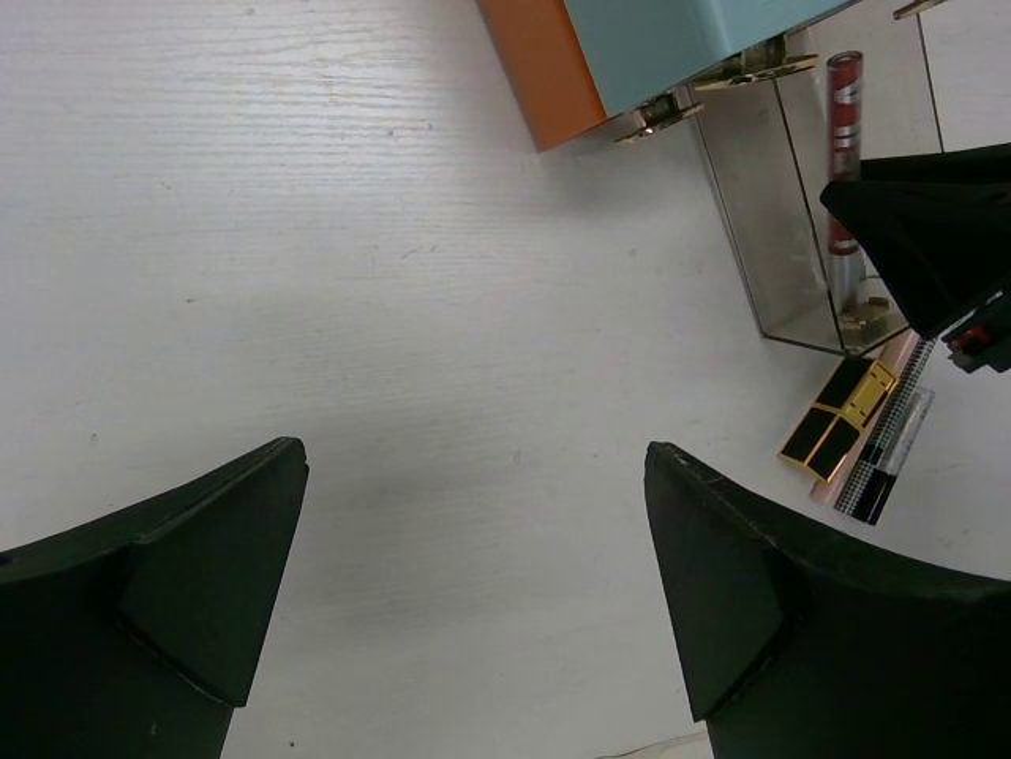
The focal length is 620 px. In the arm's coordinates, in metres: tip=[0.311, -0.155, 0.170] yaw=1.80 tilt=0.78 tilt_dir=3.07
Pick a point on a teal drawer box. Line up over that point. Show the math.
Teal drawer box: at (680, 32)
Going straight down, the gripper lands at: (392, 371)
Offset right in the image: about 0.065 m
Offset up in the image: about 0.110 m
Image right, in the arm's axes = (cos(yaw), sin(yaw)) = (cos(1.80), sin(1.80)) = (-0.227, 0.974)
Image up, in the arm's axes = (-sin(yaw), cos(yaw)) = (-0.974, -0.227)
Move = offset right * image right + offset up * image up = 0.065 * (-0.227, 0.974) + 0.110 * (-0.974, -0.227) = (-0.122, 0.038) m
Target = tip + move = (0.311, -0.155) + (-0.122, 0.038) = (0.189, -0.117) m
Length of the move = sqrt((-0.122)^2 + 0.038^2) = 0.128 m
Lined up already (within 0.02 m)? 0.128 >= 0.02, so no
